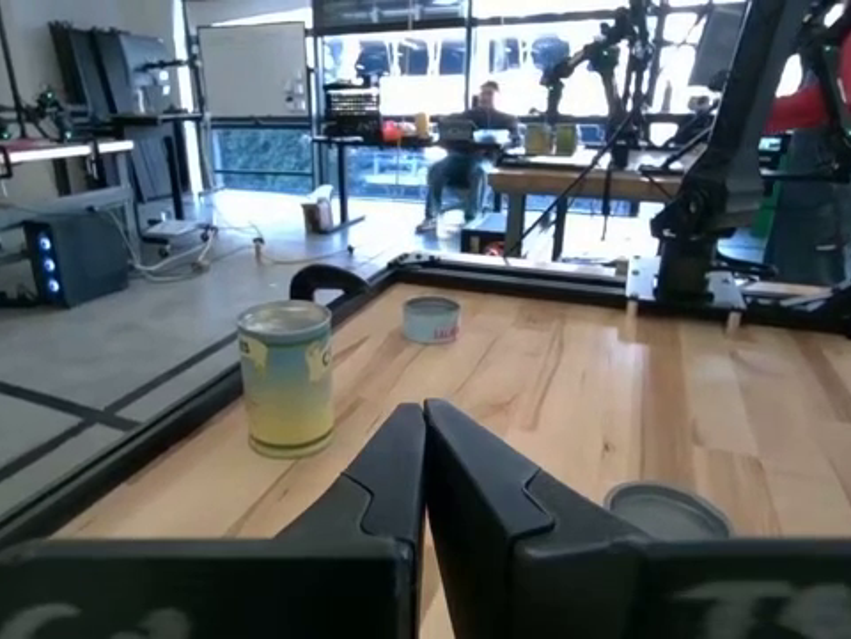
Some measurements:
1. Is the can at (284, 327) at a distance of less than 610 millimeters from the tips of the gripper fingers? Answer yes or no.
Yes.
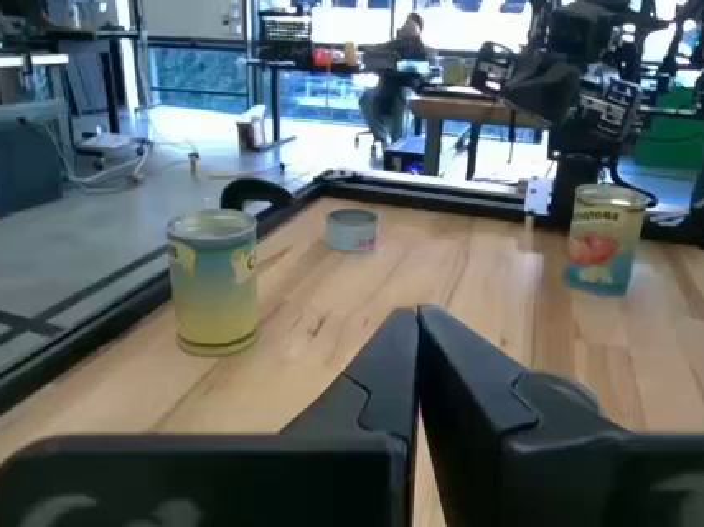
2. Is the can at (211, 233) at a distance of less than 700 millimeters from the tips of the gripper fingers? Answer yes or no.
Yes.
